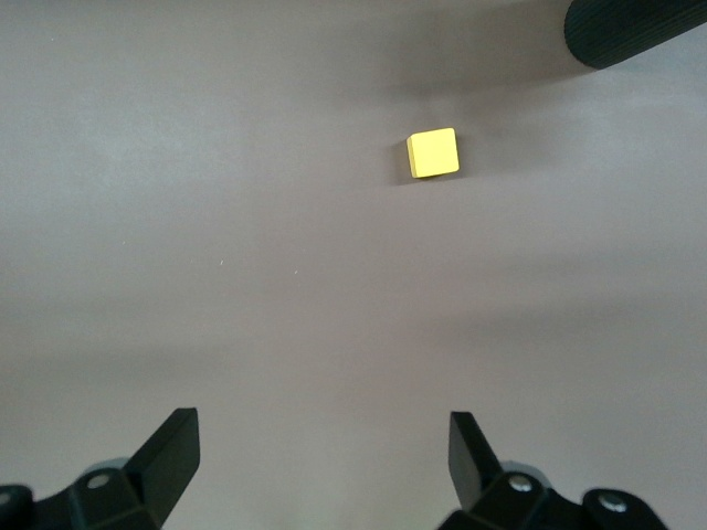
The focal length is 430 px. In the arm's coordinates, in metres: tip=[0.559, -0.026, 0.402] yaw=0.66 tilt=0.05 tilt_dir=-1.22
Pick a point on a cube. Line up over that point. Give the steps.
Cube: pixel (433, 154)
Where the gripper would land: (349, 262)
Offset right in the picture ≈ 0.099 m
Offset up in the picture ≈ 0.133 m
Picture right, in the arm's axes = (cos(yaw), sin(yaw)) = (cos(0.66), sin(0.66)) = (0.790, 0.613)
Picture up, in the arm's axes = (-sin(yaw), cos(yaw)) = (-0.613, 0.790)
Move = offset right × picture right + offset up × picture up = 0.099 × (0.790, 0.613) + 0.133 × (-0.613, 0.790) = (-0.003, 0.166) m
New position = tip + move = (0.559, -0.026) + (-0.003, 0.166) = (0.556, 0.140) m
Length of the move = √((-0.003)² + 0.166²) = 0.166 m
Lined up before the move (within 0.02 m)? 0.166 ≥ 0.02, so no
